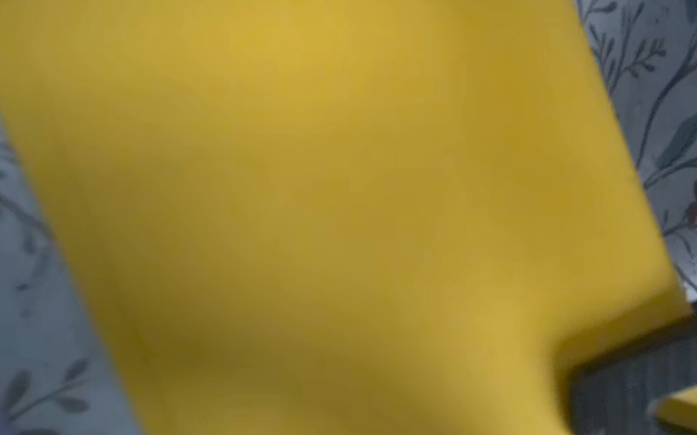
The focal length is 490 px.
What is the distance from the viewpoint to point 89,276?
0.275 feet

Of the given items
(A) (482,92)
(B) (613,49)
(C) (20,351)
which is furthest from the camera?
(B) (613,49)

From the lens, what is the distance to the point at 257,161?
0.092 m

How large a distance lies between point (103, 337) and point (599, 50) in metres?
0.135

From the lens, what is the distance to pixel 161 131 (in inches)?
3.47

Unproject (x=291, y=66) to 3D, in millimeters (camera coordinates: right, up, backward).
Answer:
(-9, 24, -94)

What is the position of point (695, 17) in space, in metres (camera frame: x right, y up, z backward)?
(0.108, 0.057, -0.154)

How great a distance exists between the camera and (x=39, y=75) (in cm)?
8.3

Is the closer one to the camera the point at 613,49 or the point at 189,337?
the point at 189,337

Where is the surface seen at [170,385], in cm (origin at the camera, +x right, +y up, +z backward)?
(-3.1, -2.8, -8.6)

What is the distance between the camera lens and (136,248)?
86 mm

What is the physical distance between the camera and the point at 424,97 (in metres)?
0.101

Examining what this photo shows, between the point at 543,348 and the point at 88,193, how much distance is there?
89mm

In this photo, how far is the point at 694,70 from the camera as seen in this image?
15.4cm

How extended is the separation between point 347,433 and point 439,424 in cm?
1.9

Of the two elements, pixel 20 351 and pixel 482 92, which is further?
pixel 482 92

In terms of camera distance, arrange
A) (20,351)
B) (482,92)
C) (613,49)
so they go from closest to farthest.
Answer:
1. (20,351)
2. (482,92)
3. (613,49)

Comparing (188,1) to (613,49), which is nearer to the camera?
(188,1)

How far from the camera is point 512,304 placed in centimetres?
9.9

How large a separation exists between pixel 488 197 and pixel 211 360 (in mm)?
62

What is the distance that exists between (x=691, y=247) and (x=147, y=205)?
159 mm

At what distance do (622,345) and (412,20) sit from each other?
7.6 cm

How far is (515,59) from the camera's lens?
10.7 cm
